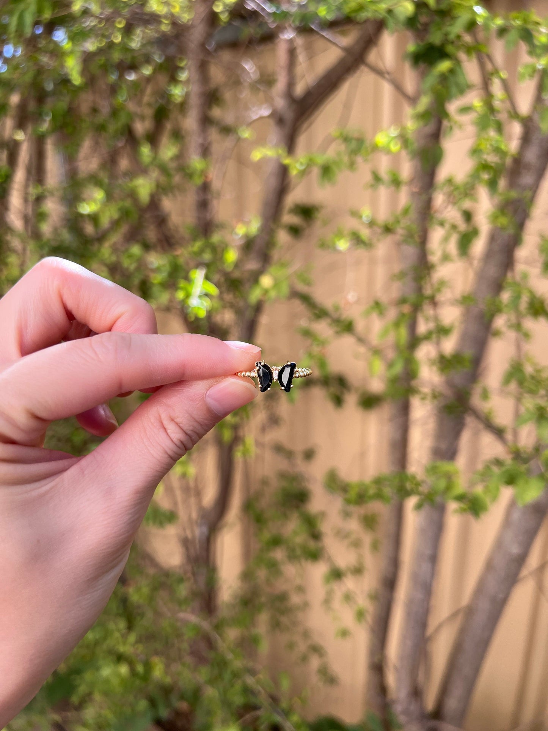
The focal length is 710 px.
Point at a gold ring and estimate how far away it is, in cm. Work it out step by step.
Location: (275, 375)
Endpoints: (235, 374), (311, 374)
Span in the image = 311 - 235 = 76 px
Physical span: about 1.9 cm
Depth = focal length * physical span / span in the image = 710 * 1.9 / 76 = 17.8 cm
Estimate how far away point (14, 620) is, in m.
0.149
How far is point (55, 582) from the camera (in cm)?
15.3
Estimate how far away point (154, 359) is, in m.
0.157
